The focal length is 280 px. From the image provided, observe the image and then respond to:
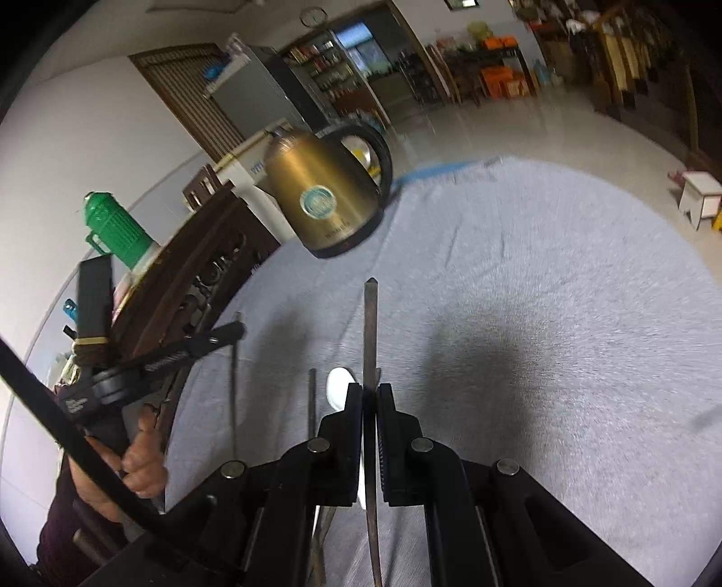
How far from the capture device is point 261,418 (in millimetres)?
317

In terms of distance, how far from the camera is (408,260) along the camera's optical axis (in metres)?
0.359

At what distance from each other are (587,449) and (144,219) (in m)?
2.044

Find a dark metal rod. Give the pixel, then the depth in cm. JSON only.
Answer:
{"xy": [312, 407], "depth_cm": 28.9}

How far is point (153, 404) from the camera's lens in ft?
1.391

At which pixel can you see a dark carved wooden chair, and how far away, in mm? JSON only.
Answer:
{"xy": [194, 280], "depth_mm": 575}

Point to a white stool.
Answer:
(700,199)

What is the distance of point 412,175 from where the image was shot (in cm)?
51.3

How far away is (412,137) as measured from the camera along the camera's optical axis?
259.2 centimetres

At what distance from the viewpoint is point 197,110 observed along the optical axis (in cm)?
164.4

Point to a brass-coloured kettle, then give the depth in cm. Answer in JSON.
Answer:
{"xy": [330, 199], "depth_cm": 38.4}

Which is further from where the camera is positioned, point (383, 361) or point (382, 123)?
point (382, 123)

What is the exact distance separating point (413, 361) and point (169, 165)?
87.42 inches

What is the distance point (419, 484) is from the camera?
0.070 meters

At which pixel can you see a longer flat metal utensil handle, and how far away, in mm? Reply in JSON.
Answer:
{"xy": [370, 325], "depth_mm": 137}

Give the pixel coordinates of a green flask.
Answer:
[118, 235]

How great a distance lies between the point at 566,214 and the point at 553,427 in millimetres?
264

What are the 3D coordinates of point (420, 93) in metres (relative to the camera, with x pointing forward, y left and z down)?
(3.360, -0.899, -3.674)

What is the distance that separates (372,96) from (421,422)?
4.446 meters

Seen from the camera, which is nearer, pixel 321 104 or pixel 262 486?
pixel 262 486

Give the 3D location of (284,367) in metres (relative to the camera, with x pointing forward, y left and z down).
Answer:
(0.353, 0.107, 0.064)

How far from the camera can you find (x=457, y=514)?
0.051 meters

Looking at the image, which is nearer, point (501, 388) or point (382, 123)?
point (501, 388)
